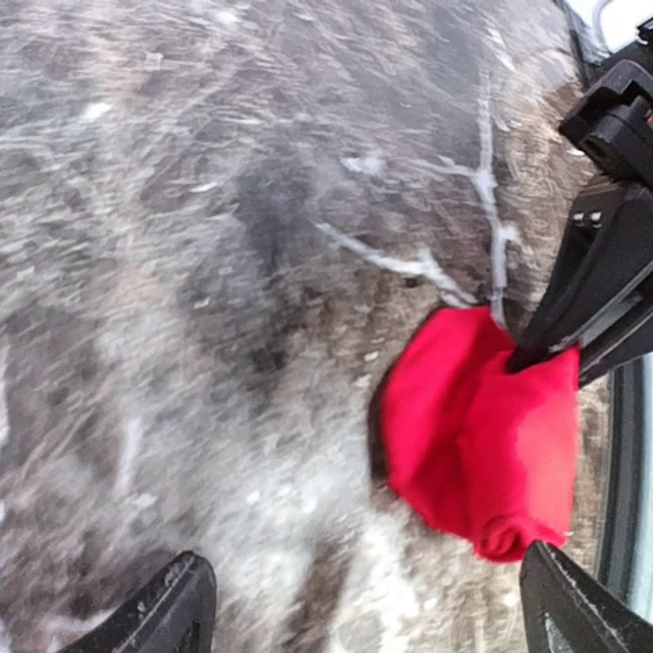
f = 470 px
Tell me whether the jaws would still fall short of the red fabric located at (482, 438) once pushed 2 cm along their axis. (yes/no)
Yes
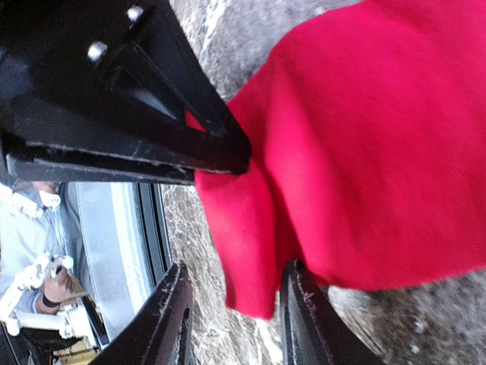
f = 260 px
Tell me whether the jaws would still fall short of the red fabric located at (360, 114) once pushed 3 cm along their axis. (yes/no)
No
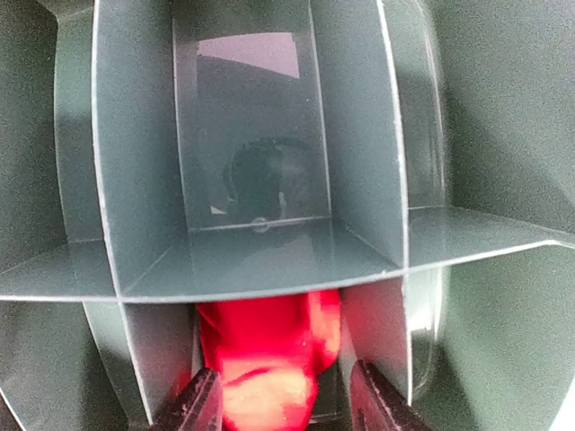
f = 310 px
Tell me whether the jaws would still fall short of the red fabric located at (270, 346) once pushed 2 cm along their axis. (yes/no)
No
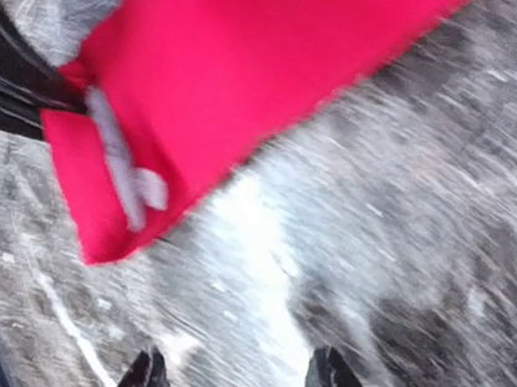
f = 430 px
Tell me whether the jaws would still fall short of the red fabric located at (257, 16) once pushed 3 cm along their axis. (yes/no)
Yes
